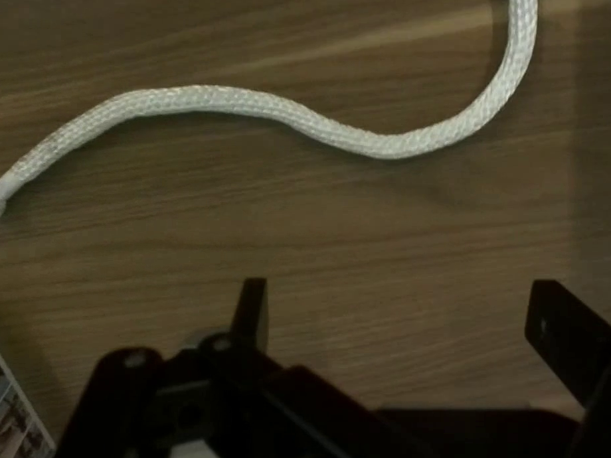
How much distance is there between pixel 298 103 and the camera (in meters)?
0.277

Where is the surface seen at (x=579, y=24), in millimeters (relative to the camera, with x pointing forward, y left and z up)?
(263, -148, 111)

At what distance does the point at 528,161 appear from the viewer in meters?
0.290

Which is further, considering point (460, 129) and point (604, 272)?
point (604, 272)

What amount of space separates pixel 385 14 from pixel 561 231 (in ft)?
0.564

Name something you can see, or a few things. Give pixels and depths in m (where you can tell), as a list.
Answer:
- white rope [305,121]
- worktop [385,239]: 0.307 m

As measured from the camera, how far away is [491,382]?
34.8cm

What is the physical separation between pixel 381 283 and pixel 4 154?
0.242 metres

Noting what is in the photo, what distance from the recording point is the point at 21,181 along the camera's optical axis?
0.940 ft

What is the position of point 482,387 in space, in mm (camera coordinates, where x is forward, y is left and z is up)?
(349, -127, -114)

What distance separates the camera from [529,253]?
1.020 feet

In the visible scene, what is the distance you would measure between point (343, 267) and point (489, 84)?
0.138 meters

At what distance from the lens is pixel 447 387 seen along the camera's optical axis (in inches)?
13.76

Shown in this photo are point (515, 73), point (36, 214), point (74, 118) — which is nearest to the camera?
point (515, 73)

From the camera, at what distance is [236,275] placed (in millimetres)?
317

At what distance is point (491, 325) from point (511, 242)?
61 millimetres

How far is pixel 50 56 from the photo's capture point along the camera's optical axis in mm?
268

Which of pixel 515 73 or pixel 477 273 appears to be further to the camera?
pixel 477 273
